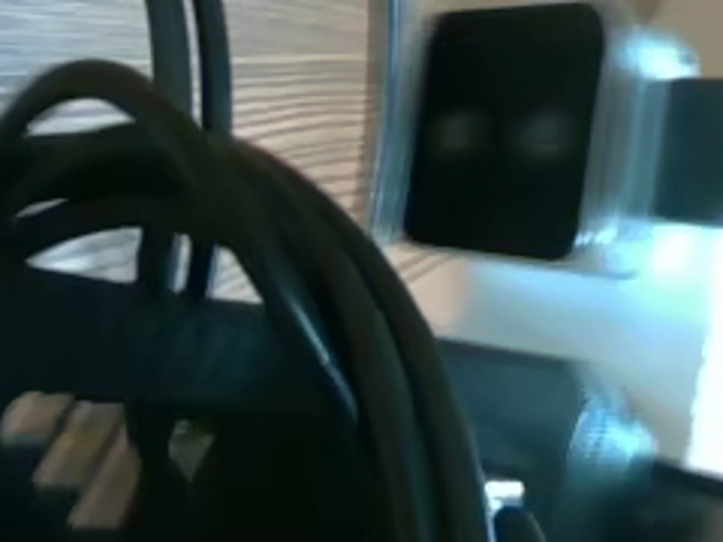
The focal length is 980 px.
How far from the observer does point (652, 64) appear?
0.144m

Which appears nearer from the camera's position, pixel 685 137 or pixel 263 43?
pixel 685 137

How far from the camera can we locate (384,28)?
0.374 m

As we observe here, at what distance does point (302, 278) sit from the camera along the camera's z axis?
96 millimetres

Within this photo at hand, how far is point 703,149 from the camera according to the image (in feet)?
0.475

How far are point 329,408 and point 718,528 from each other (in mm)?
63

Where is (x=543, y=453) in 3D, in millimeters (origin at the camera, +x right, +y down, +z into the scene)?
(22, 22, 117)

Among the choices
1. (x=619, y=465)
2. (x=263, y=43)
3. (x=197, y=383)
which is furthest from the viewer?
(x=263, y=43)

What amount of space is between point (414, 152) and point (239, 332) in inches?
2.89

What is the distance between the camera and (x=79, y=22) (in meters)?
0.233

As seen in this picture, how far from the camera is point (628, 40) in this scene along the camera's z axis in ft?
0.469

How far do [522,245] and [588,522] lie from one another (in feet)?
0.146

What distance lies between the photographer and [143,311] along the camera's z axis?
9.3 cm

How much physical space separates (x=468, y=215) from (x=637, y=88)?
0.033 m

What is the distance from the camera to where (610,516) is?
12.9 centimetres

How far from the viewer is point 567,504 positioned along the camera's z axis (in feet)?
0.391

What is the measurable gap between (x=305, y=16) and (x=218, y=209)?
0.771 ft

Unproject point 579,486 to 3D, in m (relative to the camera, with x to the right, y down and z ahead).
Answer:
(0.027, 0.027, 0.121)

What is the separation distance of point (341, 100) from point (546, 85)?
22.9cm

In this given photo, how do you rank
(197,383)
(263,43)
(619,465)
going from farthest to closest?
(263,43), (619,465), (197,383)

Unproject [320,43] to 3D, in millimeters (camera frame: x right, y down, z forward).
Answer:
(-13, -79, 337)
